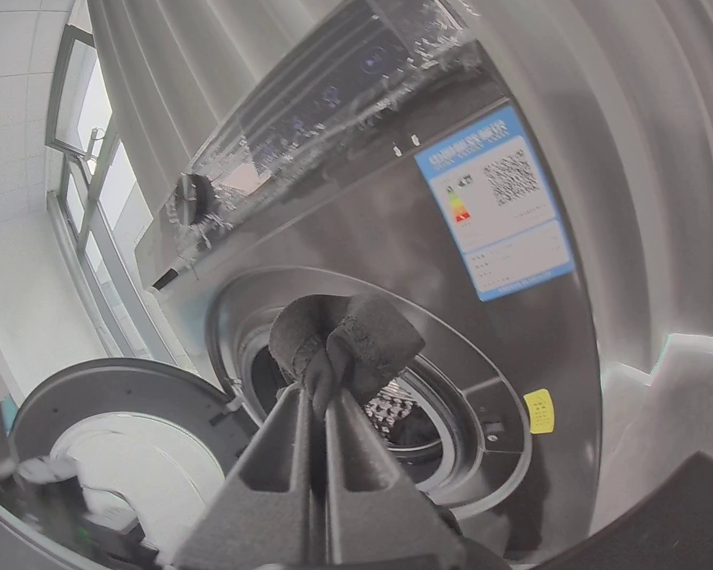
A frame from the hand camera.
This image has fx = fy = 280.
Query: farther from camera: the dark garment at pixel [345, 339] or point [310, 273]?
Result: Point [310, 273] is the farther one.
